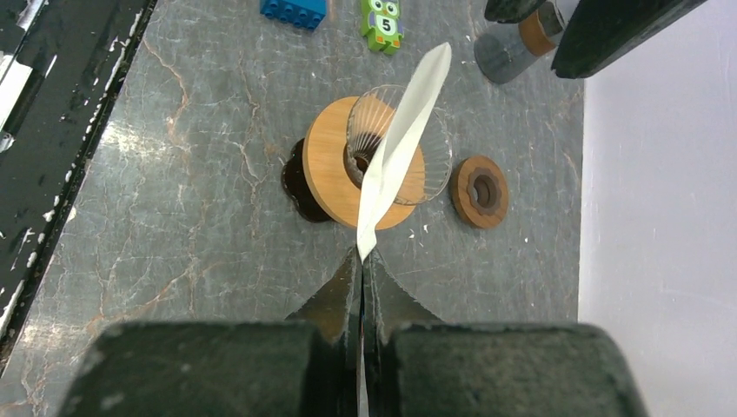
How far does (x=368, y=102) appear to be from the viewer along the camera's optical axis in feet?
1.06

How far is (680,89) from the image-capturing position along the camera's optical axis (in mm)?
633

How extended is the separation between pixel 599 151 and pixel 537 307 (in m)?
0.35

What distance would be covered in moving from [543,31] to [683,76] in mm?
332

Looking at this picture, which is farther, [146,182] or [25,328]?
[146,182]

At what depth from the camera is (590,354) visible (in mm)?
32

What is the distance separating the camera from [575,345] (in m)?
0.03

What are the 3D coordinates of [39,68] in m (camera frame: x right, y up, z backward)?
(-0.256, 0.111, -0.292)

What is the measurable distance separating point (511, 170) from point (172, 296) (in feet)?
1.62

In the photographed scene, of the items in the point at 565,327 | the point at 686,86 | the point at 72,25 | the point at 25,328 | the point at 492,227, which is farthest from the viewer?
the point at 686,86

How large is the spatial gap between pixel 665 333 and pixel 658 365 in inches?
1.88

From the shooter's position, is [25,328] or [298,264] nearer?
[25,328]

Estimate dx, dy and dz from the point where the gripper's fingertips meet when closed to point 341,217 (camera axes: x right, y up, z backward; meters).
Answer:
(-0.019, 0.010, -0.158)

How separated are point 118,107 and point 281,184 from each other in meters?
0.15

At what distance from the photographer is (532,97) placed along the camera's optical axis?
64.6cm

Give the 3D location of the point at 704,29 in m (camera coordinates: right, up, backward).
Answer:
(0.570, 0.305, -0.631)

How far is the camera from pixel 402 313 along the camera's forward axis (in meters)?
0.08

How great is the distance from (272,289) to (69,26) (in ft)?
0.92

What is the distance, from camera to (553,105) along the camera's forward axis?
676 mm

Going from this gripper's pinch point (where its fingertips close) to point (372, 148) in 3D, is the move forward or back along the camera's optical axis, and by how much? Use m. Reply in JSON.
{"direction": "forward", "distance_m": 0.196}

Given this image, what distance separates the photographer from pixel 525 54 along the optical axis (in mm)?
535

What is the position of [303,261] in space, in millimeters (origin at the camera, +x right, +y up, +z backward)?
(-65, -53, -386)

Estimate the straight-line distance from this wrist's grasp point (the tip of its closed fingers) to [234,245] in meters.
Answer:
0.24

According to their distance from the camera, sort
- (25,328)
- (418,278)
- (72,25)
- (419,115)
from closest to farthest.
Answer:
1. (419,115)
2. (25,328)
3. (72,25)
4. (418,278)

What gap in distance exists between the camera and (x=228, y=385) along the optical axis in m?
0.03

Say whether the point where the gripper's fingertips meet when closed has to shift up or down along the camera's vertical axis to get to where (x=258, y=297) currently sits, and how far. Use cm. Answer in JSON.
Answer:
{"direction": "down", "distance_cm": 6.7}
